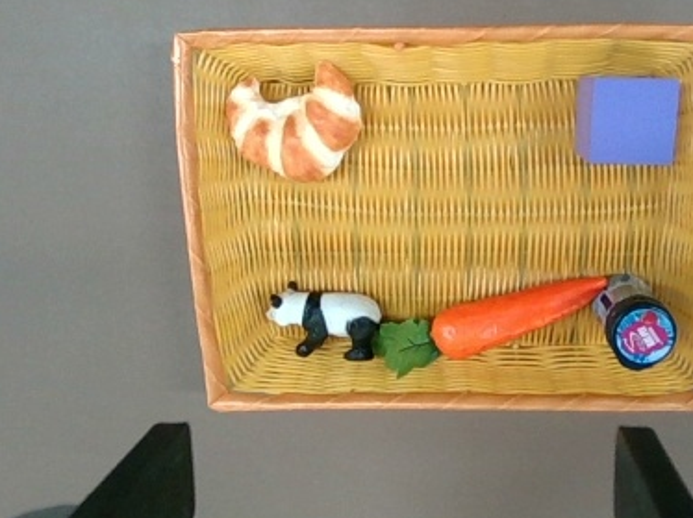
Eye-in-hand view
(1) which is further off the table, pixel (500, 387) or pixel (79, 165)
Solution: Pixel (500, 387)
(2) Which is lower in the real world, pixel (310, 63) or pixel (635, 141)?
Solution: Pixel (310, 63)
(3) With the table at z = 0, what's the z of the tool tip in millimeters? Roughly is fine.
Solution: About 422 mm
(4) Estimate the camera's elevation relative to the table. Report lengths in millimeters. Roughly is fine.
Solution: About 577 mm
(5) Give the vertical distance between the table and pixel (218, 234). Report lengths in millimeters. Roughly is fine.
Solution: About 41 mm
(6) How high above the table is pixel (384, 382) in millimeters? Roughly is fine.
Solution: About 48 mm
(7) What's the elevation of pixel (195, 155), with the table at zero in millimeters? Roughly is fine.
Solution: About 55 mm
